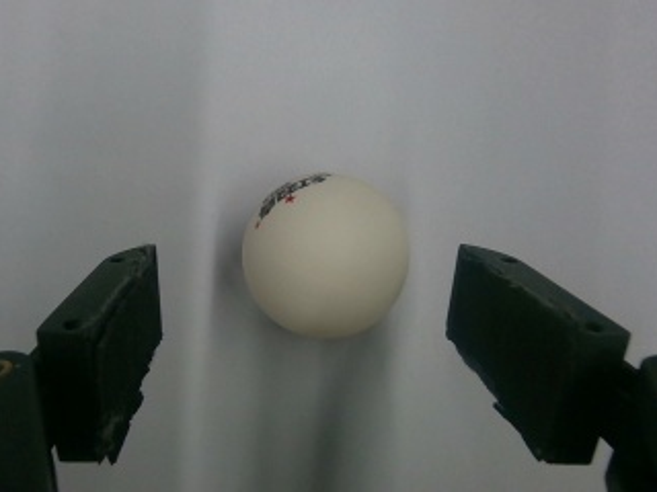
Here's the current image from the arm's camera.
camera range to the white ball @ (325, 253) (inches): 4
